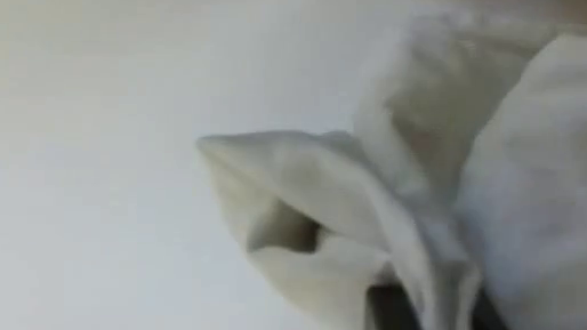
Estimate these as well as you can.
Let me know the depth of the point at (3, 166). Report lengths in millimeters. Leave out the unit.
579
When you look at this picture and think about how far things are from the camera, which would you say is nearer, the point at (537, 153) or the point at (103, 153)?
point at (537, 153)
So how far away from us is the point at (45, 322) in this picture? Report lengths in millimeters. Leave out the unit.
524
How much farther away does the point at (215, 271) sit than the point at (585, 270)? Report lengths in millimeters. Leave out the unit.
345
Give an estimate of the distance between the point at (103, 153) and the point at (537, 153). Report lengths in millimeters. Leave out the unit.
427
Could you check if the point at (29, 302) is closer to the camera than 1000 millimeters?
Yes.
